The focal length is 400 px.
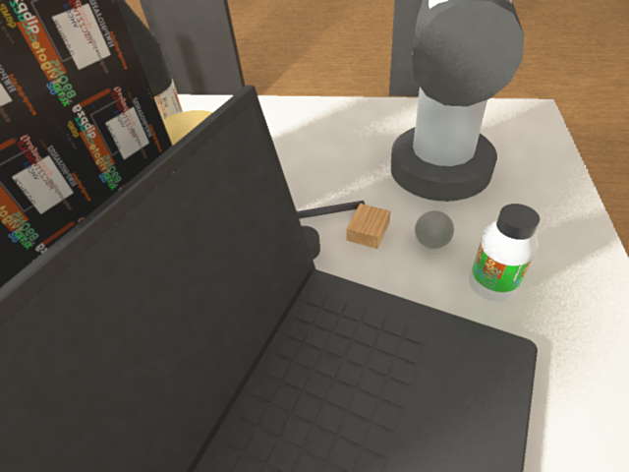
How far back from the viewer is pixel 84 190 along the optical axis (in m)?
0.25

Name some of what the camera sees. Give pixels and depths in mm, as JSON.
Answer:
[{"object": "bottle", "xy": [505, 253], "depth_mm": 331}, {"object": "block", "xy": [368, 225], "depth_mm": 430}, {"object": "ball", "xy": [434, 229], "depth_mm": 397}]

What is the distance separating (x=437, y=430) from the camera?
0.29 meters

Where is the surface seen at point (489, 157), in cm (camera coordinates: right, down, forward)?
(20.6, -9.2, 46.9)

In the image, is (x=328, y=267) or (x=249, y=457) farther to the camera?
(x=328, y=267)

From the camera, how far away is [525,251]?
327 mm

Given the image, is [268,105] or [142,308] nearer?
[142,308]

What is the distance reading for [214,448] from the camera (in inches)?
11.53

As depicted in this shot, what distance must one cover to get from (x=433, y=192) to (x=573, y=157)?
8.10 inches

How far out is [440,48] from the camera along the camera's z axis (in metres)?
0.36

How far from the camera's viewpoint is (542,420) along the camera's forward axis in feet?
0.98

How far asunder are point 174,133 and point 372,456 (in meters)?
0.32

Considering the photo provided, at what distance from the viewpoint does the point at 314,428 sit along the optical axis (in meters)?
0.30

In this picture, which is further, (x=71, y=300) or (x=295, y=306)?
(x=295, y=306)

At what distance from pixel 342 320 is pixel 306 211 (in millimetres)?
155

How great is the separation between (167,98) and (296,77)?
7.090 ft

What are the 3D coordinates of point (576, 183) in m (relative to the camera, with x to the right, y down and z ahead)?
(0.314, -0.063, 0.479)

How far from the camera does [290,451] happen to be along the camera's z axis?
28.7 centimetres
